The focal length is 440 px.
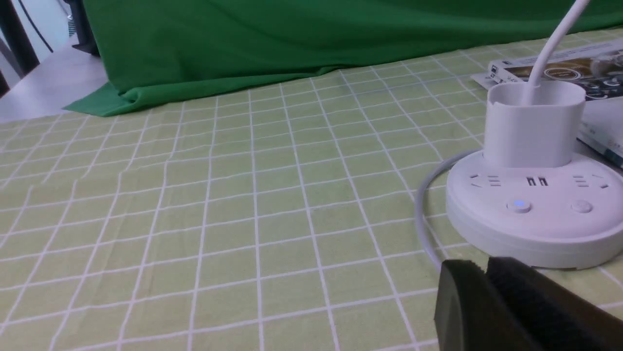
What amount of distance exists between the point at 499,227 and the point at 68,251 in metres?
0.357

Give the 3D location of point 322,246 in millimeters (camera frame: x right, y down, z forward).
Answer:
(8, 53, 357)

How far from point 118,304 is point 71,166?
0.869 ft

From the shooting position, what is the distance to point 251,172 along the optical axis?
0.466 metres

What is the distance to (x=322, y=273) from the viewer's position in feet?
1.090

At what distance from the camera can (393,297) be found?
0.306 meters

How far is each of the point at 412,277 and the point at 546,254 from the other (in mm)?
91

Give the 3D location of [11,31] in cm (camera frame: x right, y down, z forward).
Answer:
(-79.7, -39.5, 116.1)

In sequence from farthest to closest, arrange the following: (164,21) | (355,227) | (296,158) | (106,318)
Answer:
(164,21) → (296,158) → (355,227) → (106,318)

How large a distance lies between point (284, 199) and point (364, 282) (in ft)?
0.431

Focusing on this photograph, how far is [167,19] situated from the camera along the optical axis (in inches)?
25.15

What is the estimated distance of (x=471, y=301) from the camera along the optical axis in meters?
0.096

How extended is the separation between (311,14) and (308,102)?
0.469 feet

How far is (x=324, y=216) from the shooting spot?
39.0cm

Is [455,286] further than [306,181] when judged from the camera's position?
No

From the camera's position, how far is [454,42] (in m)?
0.691

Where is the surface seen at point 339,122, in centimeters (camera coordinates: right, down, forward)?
(3.3, -7.2, 54.1)

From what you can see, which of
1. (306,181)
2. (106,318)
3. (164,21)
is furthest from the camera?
(164,21)

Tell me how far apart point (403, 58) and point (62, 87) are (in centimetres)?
59.5

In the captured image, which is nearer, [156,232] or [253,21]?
[156,232]

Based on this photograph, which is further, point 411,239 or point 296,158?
point 296,158

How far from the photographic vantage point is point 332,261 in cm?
34.1

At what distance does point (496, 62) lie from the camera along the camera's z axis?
53.6 centimetres
